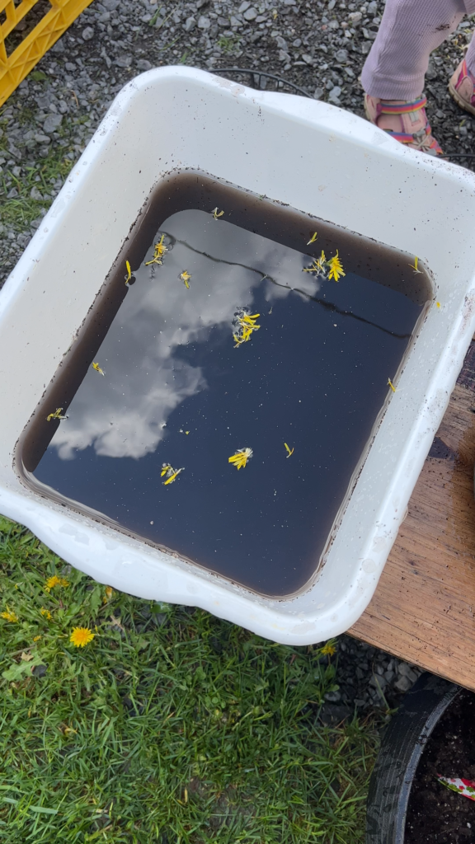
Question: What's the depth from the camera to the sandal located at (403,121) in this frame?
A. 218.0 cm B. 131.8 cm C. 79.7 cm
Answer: C.

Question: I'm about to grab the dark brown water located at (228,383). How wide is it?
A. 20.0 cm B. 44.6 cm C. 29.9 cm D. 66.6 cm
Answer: C.

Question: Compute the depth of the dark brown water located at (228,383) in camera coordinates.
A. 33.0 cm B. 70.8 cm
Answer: B.

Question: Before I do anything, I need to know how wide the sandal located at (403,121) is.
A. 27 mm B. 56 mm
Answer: B.

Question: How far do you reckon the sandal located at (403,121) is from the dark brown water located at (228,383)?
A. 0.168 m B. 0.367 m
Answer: B.

